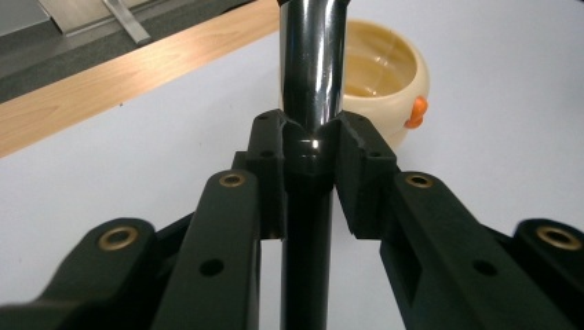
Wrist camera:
The 3D distance between the glossy handle seen at (311, 83) and the jar seen at (390, 76) comes to 158 mm.
The 3D distance between the spot at (225, 216) and the spot at (310, 94) comes to 56 mm.
The 3D distance between the spot at (306, 30) and the spot at (259, 54) comes to 262 mm.
The 3D distance between the spot at (294, 21) and the spot at (51, 120) comes to 322 mm.
